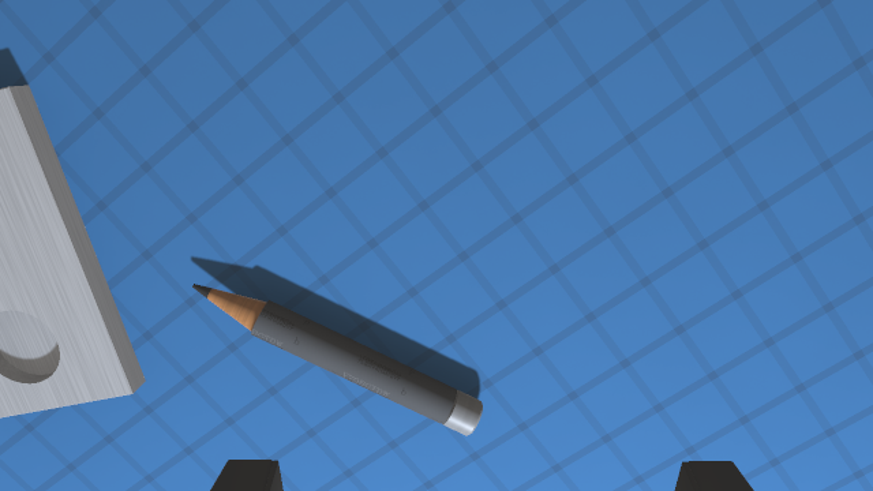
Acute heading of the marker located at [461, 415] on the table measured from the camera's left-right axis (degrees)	27
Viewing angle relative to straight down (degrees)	17
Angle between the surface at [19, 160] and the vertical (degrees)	90
